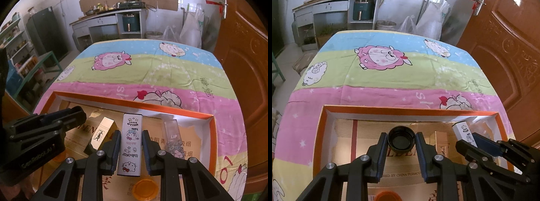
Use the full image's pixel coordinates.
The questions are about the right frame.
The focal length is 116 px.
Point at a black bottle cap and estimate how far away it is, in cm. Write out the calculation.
Position in the image: (401, 140)
Opposite edges: (401, 154), (401, 125)
Apparent size = 154 − 125 = 29 px
Actual size ≈ 3.2 cm
Depth = focal length × actual size / apparent size = 116 × 3.2 / 29 = 12.8 cm
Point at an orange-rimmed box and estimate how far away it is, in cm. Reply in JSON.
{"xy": [410, 110], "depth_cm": 13.9}
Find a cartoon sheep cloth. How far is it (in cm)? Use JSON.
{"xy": [384, 79], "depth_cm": 20.1}
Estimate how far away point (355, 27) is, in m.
1.135
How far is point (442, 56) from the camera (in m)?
0.307
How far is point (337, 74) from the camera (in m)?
0.187
